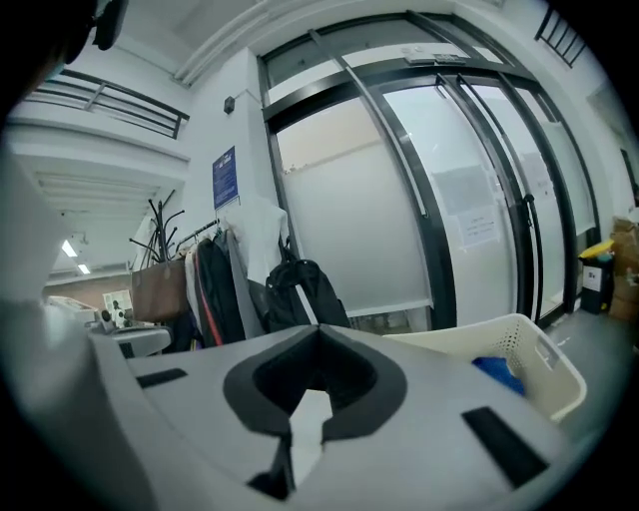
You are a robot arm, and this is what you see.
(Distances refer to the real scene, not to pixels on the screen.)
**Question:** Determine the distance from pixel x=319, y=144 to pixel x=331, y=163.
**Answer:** 23.4 centimetres

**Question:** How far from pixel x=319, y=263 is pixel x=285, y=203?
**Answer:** 55.7 centimetres

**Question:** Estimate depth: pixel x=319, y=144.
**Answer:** 109.3 centimetres

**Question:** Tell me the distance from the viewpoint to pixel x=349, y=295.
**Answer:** 108.2 centimetres

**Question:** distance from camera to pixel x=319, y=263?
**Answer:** 114.8 centimetres

